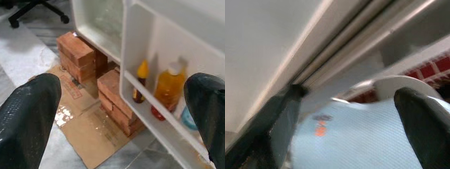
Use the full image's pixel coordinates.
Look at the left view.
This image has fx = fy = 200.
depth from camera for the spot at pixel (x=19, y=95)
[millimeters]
71 mm, roughly.
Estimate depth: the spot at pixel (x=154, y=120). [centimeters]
58 cm.
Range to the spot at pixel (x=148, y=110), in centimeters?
60 cm.
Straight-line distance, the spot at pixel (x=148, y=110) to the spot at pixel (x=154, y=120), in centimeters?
4 cm or so.
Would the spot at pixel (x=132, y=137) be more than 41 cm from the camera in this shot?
yep
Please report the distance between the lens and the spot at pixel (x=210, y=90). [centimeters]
Roughly 8 cm from the viewpoint.
